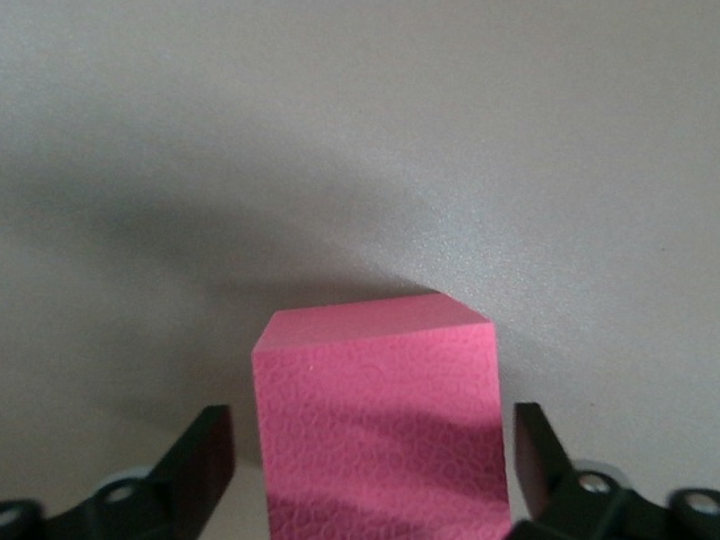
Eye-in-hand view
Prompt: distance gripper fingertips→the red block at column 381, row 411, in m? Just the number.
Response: 0.046

